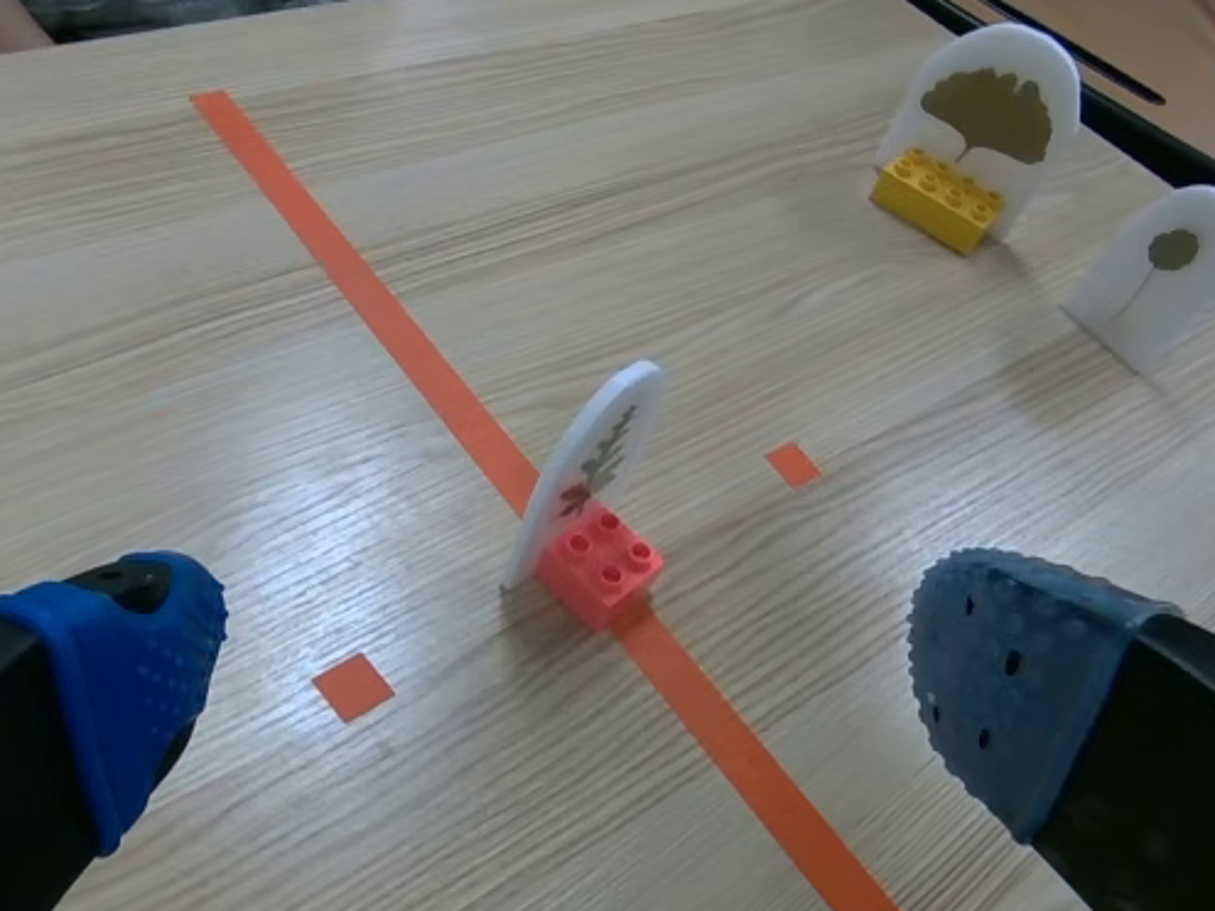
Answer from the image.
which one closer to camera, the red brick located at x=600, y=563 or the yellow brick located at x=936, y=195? the red brick
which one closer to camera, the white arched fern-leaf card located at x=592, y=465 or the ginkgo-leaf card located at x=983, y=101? the white arched fern-leaf card
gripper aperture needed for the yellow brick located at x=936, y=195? about 40 millimeters
